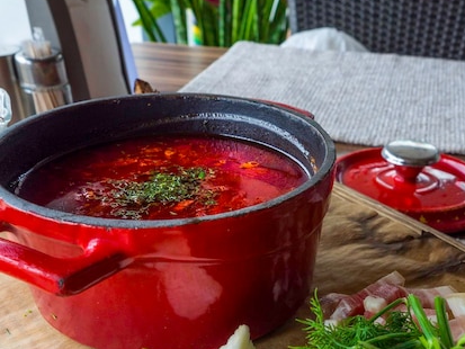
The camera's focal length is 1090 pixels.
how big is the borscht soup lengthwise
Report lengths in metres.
0.139 metres
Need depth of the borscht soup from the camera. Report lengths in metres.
0.522 metres
